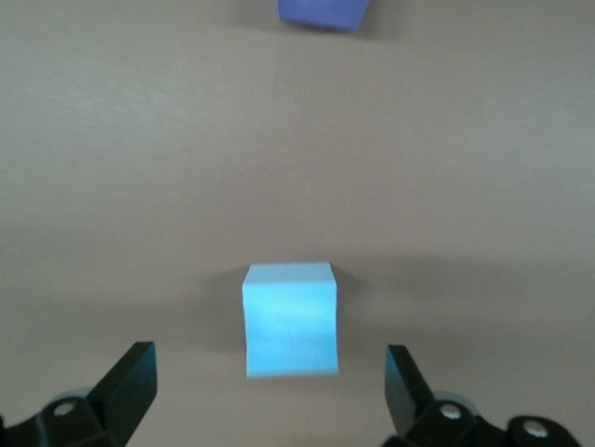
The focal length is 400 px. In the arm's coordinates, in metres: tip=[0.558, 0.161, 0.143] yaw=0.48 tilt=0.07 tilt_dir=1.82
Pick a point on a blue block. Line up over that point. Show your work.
Blue block: pixel (290, 319)
Going straight down, the gripper lands at: (280, 297)
Offset right in the image ≈ 0.006 m
Offset up in the image ≈ -0.014 m
Image right, in the arm's axes = (cos(yaw), sin(yaw)) = (cos(0.48), sin(0.48)) = (0.887, 0.462)
Image up, in the arm's axes = (-sin(yaw), cos(yaw)) = (-0.462, 0.887)
Move = offset right · image right + offset up · image up = 0.006 · (0.887, 0.462) + (-0.014) · (-0.462, 0.887) = (0.012, -0.010) m
Target = tip + move = (0.558, 0.161) + (0.012, -0.010) = (0.570, 0.151) m
Distance to move = √(0.012² + (-0.010)²) = 0.016 m
Lined up before moving (within 0.02 m)? 0.016 < 0.02, so yes
